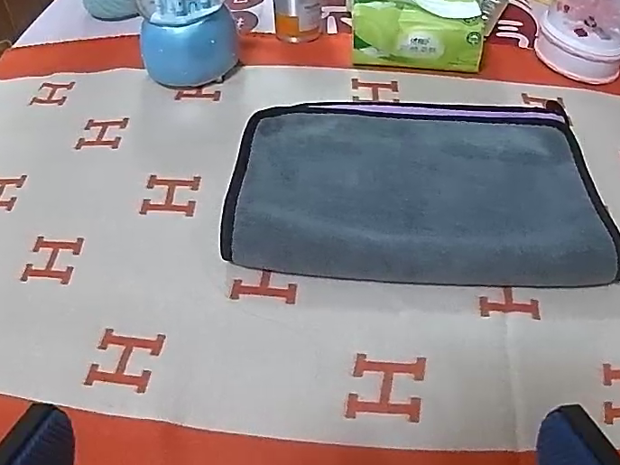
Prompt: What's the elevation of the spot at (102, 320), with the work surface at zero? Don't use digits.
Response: Zero centimetres.

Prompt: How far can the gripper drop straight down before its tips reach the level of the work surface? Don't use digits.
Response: Twenty centimetres.

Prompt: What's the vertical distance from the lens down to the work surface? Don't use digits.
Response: Thirty-three centimetres.

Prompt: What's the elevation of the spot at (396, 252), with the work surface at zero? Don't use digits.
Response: Two centimetres.

